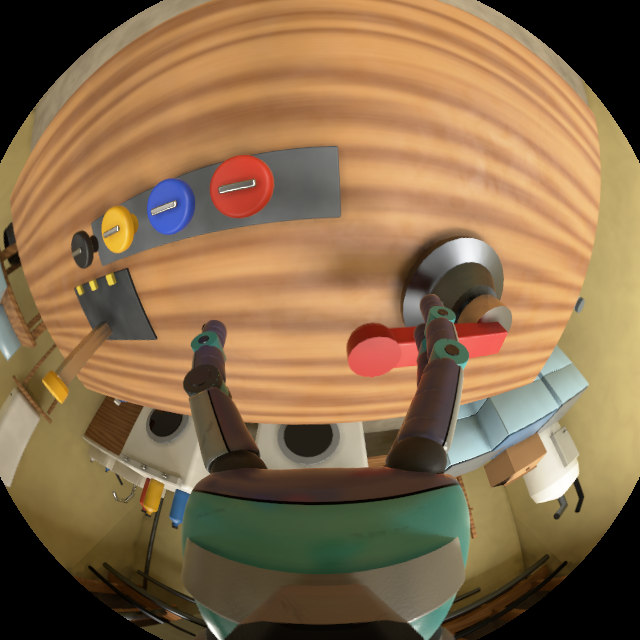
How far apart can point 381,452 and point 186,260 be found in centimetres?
288.6

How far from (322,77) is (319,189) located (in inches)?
4.82

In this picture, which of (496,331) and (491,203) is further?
(491,203)

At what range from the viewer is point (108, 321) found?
0.800ft

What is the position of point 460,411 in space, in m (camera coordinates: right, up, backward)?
(0.824, -0.537, -0.993)

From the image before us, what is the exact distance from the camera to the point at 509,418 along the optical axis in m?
0.710

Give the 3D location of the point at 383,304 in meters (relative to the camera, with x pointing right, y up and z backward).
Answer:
(0.073, 0.018, -0.240)

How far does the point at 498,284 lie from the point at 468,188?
0.120 meters

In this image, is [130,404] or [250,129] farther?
[130,404]

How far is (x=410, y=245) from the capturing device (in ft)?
0.658

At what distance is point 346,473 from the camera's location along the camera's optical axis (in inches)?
1.51

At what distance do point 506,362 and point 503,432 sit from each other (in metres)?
0.808

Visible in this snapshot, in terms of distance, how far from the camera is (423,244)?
19.9 centimetres

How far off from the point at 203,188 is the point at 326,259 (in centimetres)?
14.6

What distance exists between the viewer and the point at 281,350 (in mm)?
277

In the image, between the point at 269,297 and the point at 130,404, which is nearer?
the point at 269,297

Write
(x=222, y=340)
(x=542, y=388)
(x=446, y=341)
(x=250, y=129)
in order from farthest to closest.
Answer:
(x=542, y=388)
(x=250, y=129)
(x=222, y=340)
(x=446, y=341)

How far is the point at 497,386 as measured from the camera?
0.353 metres

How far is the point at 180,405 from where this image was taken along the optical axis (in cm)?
37.0

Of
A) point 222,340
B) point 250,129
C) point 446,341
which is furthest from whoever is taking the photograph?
point 250,129

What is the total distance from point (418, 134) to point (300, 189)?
0.131 metres

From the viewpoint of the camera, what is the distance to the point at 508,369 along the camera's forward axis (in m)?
0.323

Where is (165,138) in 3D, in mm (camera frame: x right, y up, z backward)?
(-162, 190, -124)
